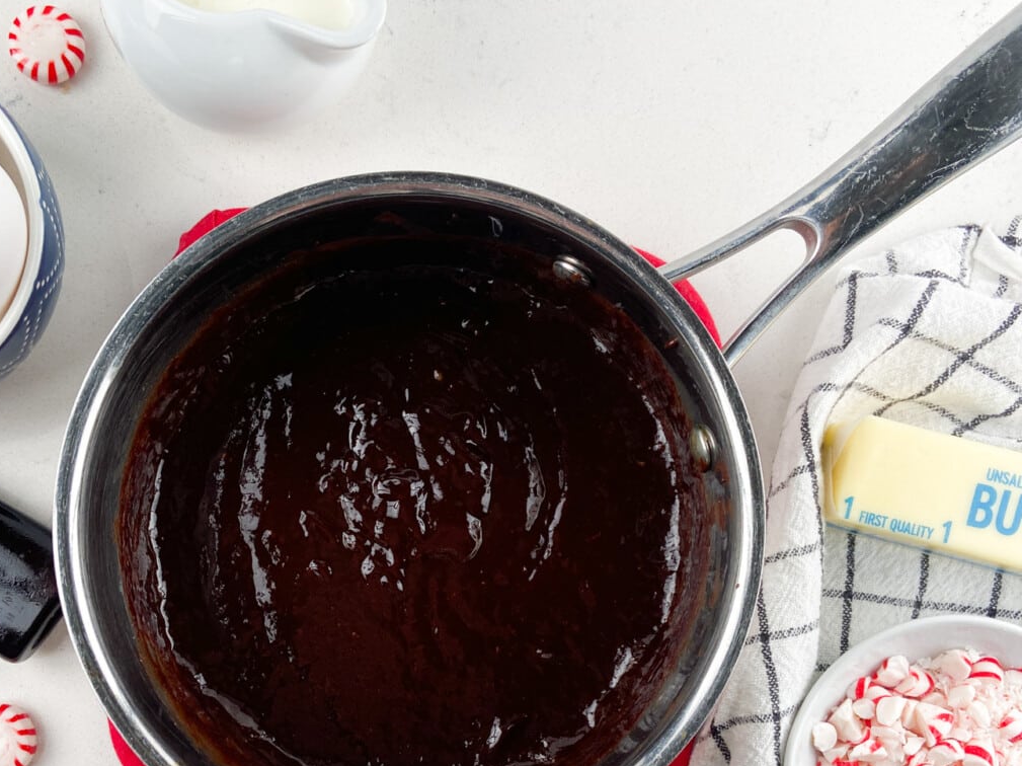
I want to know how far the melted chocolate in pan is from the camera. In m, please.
I'd estimate 0.433 metres.
